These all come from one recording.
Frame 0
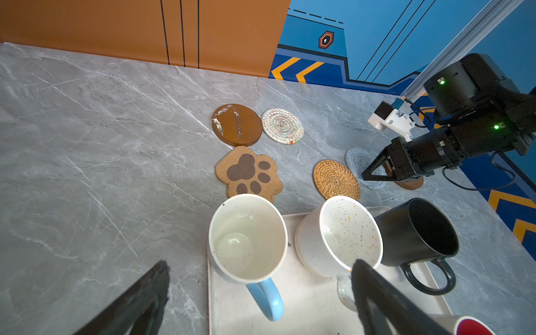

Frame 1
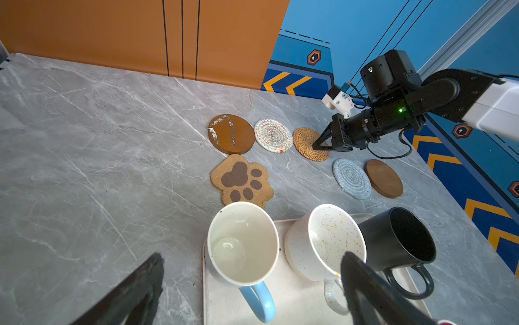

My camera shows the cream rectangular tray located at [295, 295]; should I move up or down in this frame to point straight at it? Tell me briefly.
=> Shift down.
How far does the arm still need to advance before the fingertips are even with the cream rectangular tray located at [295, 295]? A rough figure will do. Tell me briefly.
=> 103 mm or so.
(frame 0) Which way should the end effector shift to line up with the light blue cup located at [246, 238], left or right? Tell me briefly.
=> left
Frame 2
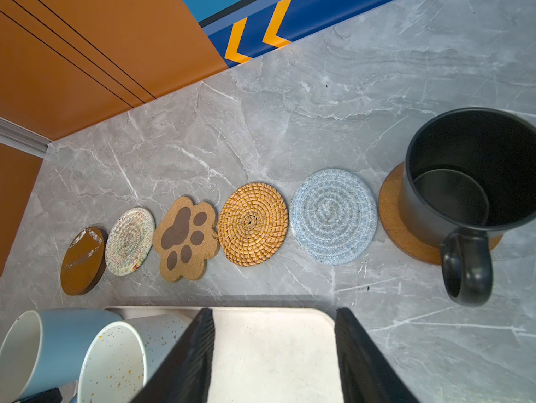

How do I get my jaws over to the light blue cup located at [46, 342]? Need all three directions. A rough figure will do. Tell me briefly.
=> The move is 245 mm to the left, 169 mm down and 97 mm forward.
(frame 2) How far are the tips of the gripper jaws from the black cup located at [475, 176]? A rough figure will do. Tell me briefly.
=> I estimate 234 mm.
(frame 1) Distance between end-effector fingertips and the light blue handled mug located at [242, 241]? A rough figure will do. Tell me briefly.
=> 210 mm from the fingertips.
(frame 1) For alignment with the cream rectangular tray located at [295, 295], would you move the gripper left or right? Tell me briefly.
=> Right.
